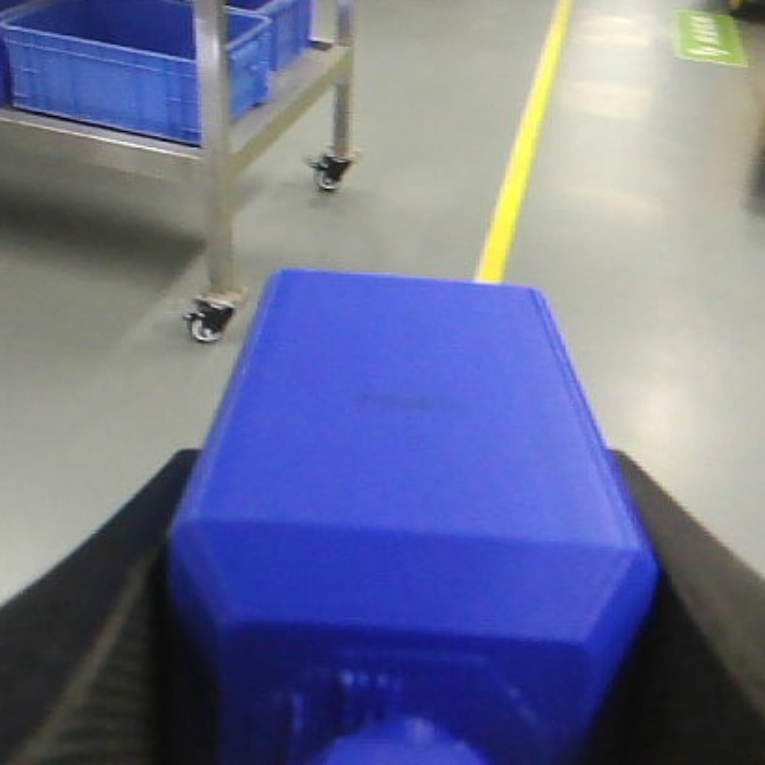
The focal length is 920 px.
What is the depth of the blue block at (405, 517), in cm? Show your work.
Actual size ≈ 4.5 cm
Edge pixels: (178, 517), (635, 517)
Apparent size = 635 - 178 = 457 px
Depth = focal length * actual size / apparent size = 920 * 4.5 / 457 = 9.1 cm
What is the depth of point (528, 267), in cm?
219.9
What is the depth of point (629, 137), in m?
2.944
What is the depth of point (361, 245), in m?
2.212
